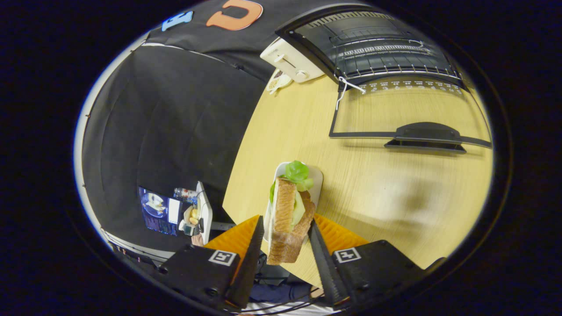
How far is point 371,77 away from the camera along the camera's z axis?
0.189 meters

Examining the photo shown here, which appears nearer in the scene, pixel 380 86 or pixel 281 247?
pixel 281 247

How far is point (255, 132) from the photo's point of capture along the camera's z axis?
0.495m

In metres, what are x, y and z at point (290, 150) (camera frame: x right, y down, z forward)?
(0.015, -0.035, 0.326)

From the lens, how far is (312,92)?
12.77 inches

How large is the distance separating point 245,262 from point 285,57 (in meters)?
0.399

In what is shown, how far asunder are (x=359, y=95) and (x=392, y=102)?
0.230 ft

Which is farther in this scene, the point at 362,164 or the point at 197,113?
the point at 197,113

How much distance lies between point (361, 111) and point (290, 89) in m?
0.289

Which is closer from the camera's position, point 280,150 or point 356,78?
point 356,78

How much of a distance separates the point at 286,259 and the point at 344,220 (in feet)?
0.406

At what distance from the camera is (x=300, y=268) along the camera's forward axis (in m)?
0.207

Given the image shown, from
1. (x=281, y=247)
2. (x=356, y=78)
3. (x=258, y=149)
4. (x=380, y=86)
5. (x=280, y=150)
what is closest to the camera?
(x=281, y=247)

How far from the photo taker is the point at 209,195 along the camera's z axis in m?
0.984

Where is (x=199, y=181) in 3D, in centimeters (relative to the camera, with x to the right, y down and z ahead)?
(-61.1, 14.2, 90.2)

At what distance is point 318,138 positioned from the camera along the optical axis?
0.271 m

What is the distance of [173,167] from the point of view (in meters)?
0.763

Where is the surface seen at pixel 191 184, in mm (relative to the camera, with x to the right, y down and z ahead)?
(-673, 176, 878)

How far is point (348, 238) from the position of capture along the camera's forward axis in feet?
0.278

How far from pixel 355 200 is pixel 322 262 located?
14.5cm

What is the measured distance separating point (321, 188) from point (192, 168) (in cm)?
91.8

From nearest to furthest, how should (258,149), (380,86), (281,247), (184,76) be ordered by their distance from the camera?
(281,247)
(380,86)
(258,149)
(184,76)

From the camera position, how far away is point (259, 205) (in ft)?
1.175
